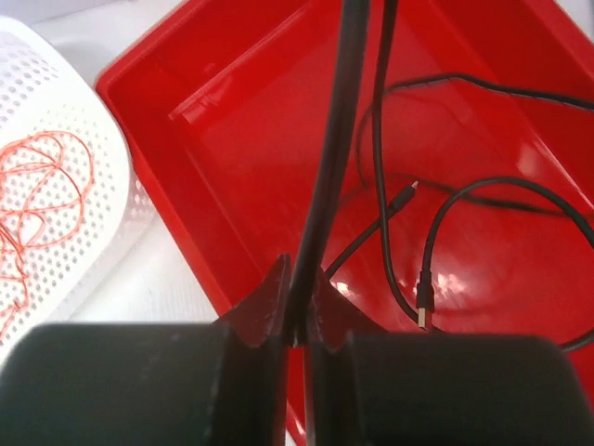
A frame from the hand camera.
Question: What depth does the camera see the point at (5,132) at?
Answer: Close to 38.5 cm.

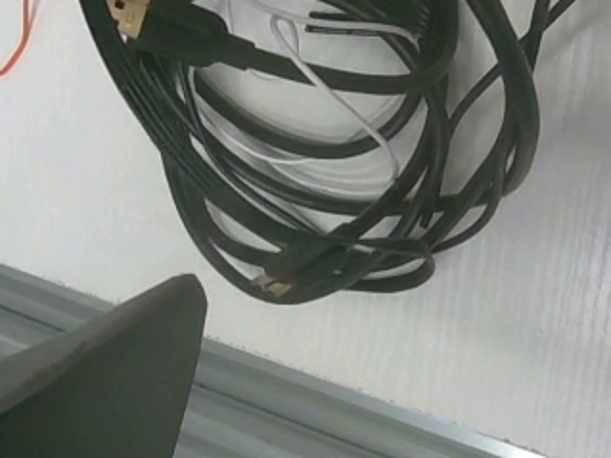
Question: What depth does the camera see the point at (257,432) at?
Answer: Close to 33.2 cm.

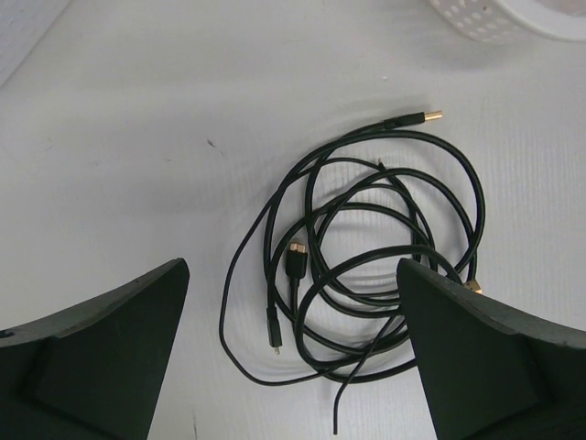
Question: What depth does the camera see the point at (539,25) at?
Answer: Close to 17.6 cm.

